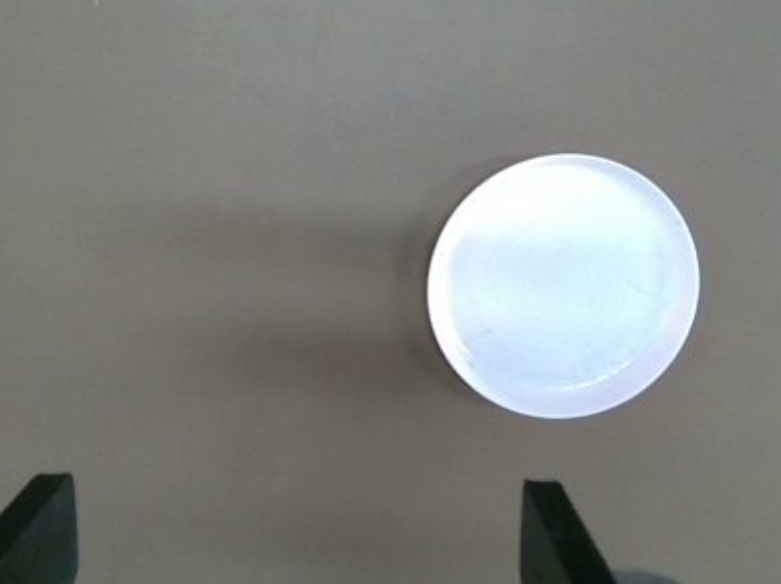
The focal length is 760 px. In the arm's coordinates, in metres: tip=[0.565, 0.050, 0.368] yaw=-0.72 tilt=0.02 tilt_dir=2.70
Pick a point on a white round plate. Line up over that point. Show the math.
White round plate: at (567, 266)
Going straight down, the gripper lands at: (345, 242)
Offset right in the image ≈ 0.153 m
Offset up in the image ≈ -0.018 m
Image right, in the arm's axes = (cos(yaw), sin(yaw)) = (cos(-0.72), sin(-0.72)) = (0.752, -0.659)
Image up, in the arm's axes = (-sin(yaw), cos(yaw)) = (0.659, 0.752)
Move = offset right × image right + offset up × image up = 0.153 × (0.752, -0.659) + (-0.018) × (0.659, 0.752) = (0.103, -0.114) m
New position = tip + move = (0.565, 0.050) + (0.103, -0.114) = (0.668, -0.064) m
Distance to move = √(0.103² + (-0.114)²) = 0.154 m
Already lined up (within 0.02 m)? 0.154 ≥ 0.02, so no
